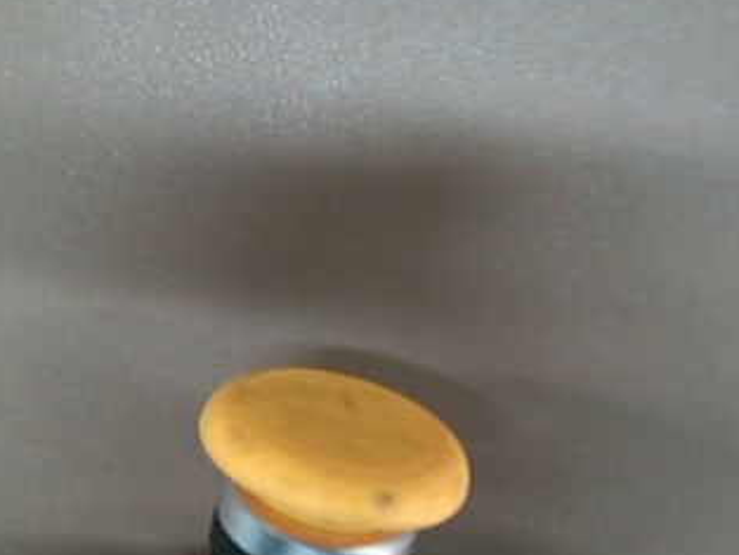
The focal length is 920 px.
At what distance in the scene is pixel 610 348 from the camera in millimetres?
172

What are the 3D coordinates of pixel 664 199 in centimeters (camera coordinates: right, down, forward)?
(5.3, -1.4, 16.8)

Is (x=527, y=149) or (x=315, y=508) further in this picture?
(x=527, y=149)

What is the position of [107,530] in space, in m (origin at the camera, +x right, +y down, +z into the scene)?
(-0.052, 0.051, 0.178)

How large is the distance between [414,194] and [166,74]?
0.163ft

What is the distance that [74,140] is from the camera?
16.7 cm

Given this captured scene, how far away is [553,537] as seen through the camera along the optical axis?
0.178m

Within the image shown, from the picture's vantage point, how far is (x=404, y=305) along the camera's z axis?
0.561ft

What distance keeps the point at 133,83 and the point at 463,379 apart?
0.082 m

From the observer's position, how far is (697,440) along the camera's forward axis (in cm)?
17.4

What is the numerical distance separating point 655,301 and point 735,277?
15 millimetres

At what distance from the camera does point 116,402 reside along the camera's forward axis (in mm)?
174

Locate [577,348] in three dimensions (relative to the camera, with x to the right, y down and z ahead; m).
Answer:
(0.039, 0.013, 0.172)

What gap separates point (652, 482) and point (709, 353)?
0.089 ft

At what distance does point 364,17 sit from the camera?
164 millimetres

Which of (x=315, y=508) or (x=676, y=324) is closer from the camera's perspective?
(x=315, y=508)

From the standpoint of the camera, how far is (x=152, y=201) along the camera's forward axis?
0.169 metres

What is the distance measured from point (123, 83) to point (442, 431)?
3.35 inches

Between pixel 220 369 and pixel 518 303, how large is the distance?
0.057m

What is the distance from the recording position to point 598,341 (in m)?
0.172
